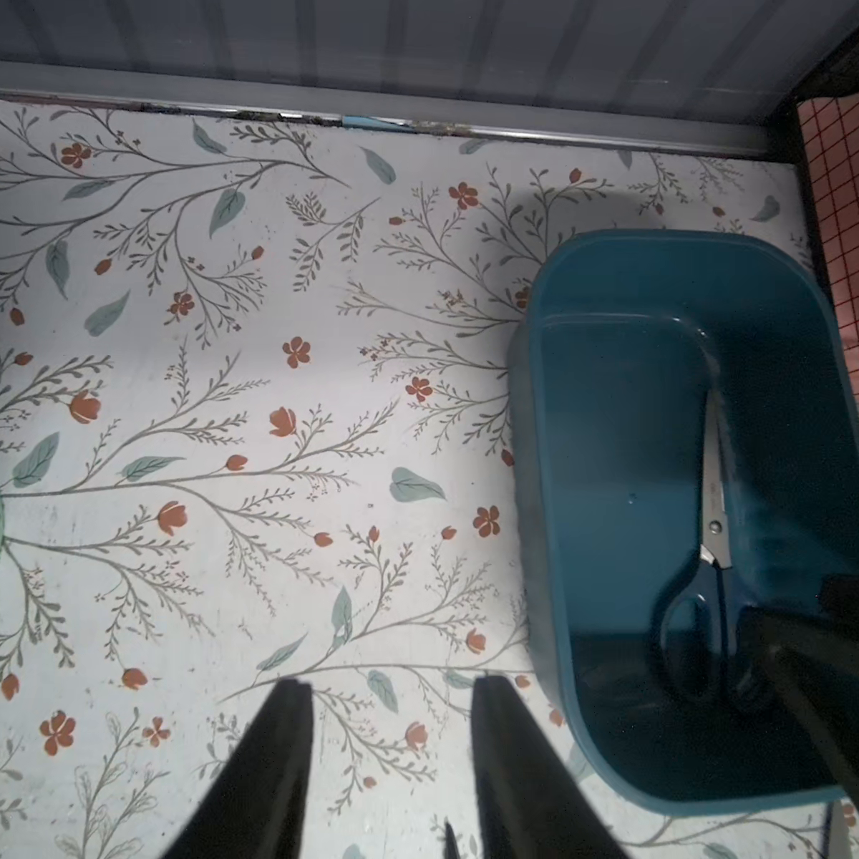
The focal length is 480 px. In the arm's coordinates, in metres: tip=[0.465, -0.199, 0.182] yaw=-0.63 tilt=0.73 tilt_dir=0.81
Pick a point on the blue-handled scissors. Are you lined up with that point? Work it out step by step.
Blue-handled scissors: at (717, 595)
Where the gripper would land if it went straight down: (350, 615)
Error right in the picture ≈ 0.202 m
Error up in the picture ≈ 0.008 m
Picture right, in the arm's axes = (cos(yaw), sin(yaw)) = (cos(-0.63), sin(-0.63)) = (0.808, -0.589)
Picture up, in the arm's axes = (-sin(yaw), cos(yaw)) = (0.589, 0.808)
Move = error right × picture right + error up × picture up = 0.202 × (0.808, -0.589) + 0.008 × (0.589, 0.808) = (0.168, -0.113) m
New position = tip + move = (0.465, -0.199) + (0.168, -0.113) = (0.633, -0.312) m
Distance to move = √(0.168² + (-0.113)²) = 0.202 m
Lined up (within 0.02 m)? 0.202 ≥ 0.02, so no
